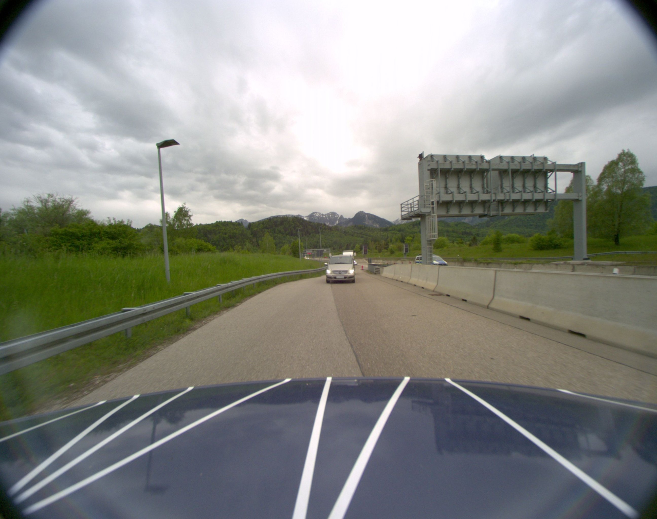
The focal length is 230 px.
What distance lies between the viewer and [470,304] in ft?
24.6

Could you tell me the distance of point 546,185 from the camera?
20.2 metres

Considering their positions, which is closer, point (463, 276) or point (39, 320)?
point (39, 320)

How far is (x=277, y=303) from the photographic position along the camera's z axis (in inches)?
350

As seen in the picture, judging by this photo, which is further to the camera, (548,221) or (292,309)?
(548,221)

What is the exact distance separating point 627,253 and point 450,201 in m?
34.1

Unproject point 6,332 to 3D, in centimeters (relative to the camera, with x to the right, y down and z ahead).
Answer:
(-605, 131, 432)

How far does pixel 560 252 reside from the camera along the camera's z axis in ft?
135

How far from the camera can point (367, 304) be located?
825 centimetres

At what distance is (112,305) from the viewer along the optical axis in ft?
20.4

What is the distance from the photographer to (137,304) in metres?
6.83

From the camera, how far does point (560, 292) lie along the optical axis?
483 cm

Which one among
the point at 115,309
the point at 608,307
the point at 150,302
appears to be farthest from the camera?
the point at 150,302

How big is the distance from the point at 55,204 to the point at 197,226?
117ft

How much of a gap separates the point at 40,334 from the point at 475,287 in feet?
35.6

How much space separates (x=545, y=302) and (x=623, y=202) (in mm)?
49850

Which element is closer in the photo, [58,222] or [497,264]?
[58,222]

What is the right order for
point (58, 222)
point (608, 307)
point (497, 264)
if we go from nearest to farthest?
point (608, 307) < point (58, 222) < point (497, 264)

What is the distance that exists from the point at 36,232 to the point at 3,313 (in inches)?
458

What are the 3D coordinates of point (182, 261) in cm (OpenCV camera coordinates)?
(-994, -3, 1561)

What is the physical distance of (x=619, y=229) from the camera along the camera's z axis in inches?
1385

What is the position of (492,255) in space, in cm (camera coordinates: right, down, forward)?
(3689, -143, 5246)

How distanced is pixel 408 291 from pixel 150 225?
64.4 m
